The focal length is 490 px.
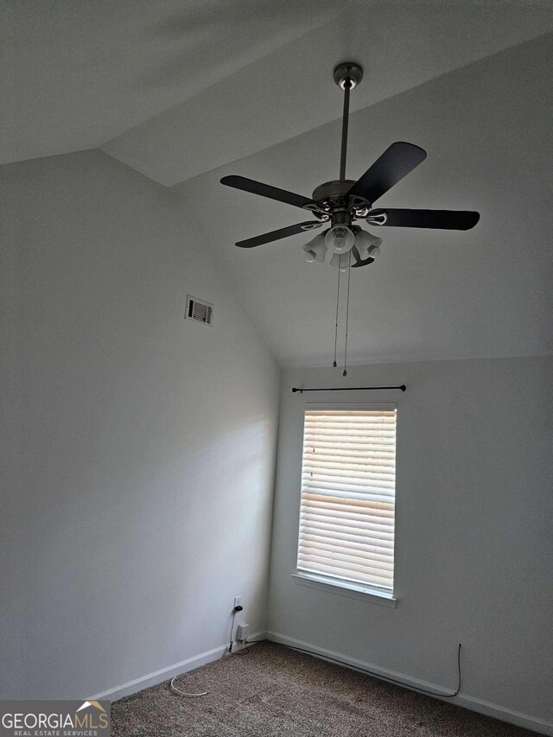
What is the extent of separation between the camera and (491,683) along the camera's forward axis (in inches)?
126

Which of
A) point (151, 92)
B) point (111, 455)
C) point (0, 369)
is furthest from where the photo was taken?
point (111, 455)

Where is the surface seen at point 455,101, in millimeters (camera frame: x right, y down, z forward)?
(844, -1258, 2312)

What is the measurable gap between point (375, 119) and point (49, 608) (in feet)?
10.3

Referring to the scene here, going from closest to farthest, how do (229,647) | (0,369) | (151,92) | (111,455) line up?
(151,92) → (0,369) → (111,455) → (229,647)

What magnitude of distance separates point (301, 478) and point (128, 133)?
300cm

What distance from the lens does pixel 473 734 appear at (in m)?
2.94

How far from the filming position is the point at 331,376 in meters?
4.36

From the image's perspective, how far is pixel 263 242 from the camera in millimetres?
2295

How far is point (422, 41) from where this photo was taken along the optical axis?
1957mm

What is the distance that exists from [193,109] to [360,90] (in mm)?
810

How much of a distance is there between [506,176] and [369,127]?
30.0 inches

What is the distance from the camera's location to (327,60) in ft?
6.78

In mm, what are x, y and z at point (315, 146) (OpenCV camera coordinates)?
(222, -1254, 2773)

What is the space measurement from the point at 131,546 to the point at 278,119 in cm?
268

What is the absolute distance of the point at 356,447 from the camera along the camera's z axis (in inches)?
161

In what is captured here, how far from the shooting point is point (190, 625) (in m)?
3.57

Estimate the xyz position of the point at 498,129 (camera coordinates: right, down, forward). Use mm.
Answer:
(1079, -1165, 2391)

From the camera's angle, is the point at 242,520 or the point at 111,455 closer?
the point at 111,455

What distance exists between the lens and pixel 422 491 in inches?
145

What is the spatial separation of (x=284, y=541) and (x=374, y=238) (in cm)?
314

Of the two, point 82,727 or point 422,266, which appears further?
point 422,266

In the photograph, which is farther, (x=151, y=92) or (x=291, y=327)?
(x=291, y=327)
